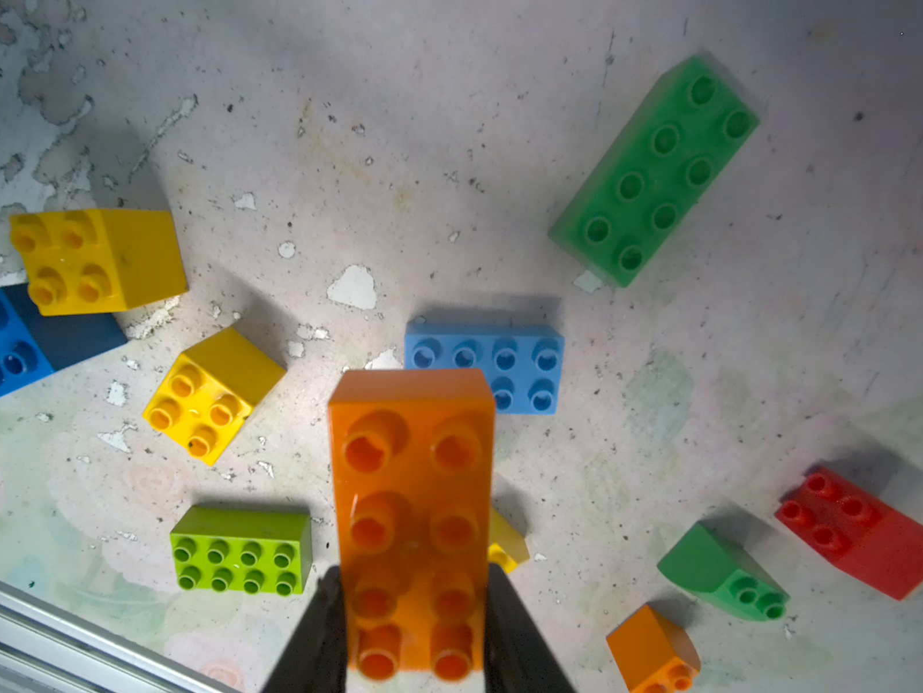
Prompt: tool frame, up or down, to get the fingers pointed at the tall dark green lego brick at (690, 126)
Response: up

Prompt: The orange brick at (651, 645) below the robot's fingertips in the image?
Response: yes

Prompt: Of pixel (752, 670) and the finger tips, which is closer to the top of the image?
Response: the finger tips

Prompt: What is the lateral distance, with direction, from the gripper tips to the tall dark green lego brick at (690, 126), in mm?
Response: right by 95 millimeters

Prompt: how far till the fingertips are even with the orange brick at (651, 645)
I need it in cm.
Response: 5.7 centimeters

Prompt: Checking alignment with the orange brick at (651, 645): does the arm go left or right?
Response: right

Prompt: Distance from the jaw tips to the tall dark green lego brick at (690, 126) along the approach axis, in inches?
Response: 3.5 inches

